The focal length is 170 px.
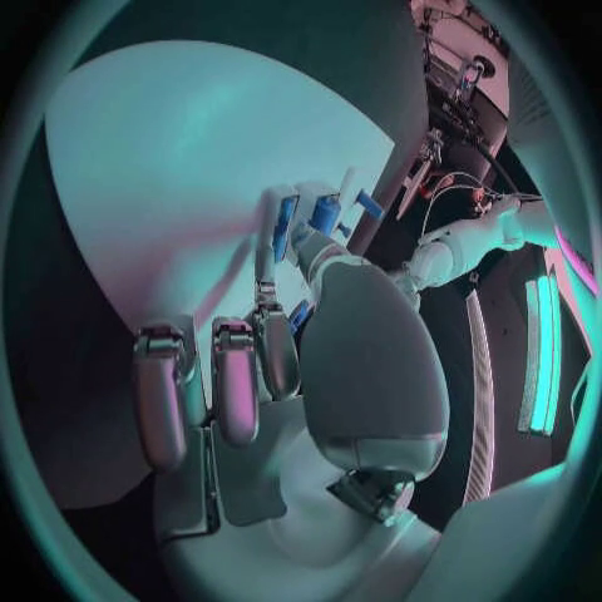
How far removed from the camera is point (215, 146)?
0.208ft

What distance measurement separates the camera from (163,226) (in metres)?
0.066

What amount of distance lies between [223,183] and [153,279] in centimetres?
5.9

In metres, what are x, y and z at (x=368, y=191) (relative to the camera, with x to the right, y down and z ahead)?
(0.128, -0.156, 0.263)

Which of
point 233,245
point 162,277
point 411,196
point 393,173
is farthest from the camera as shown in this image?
point 411,196

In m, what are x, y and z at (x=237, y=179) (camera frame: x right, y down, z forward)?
(-0.034, -0.056, 0.086)

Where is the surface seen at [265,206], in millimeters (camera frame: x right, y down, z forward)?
(-23, -56, 117)

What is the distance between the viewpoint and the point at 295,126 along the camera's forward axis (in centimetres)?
8.8

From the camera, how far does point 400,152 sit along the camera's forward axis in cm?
29.0

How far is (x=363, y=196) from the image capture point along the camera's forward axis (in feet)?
0.713

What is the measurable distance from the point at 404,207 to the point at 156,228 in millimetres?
1859

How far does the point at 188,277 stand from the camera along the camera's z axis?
0.098 meters

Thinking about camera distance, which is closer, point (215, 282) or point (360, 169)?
point (215, 282)

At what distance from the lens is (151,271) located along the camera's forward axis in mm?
72

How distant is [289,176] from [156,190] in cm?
9.1

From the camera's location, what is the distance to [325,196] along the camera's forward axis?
13.1 centimetres

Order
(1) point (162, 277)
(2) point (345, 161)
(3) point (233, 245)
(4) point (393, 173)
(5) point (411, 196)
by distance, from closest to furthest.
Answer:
(1) point (162, 277) < (3) point (233, 245) < (2) point (345, 161) < (4) point (393, 173) < (5) point (411, 196)

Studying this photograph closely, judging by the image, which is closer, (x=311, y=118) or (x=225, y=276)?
(x=311, y=118)

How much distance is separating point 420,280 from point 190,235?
0.448 meters

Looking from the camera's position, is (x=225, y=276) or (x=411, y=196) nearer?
(x=225, y=276)

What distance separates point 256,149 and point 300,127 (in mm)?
36

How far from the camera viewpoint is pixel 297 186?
12.8 centimetres

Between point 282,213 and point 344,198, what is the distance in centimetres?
11.8
